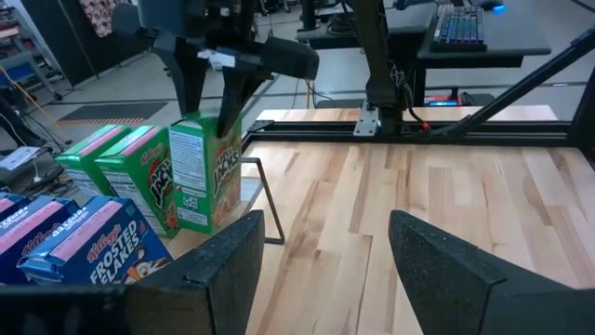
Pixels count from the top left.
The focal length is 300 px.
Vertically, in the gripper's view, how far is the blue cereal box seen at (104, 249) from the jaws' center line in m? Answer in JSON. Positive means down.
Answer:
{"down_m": 0.077}
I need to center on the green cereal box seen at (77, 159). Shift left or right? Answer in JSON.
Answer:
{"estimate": "left"}
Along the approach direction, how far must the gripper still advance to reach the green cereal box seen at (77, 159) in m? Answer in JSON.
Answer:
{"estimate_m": 0.208}
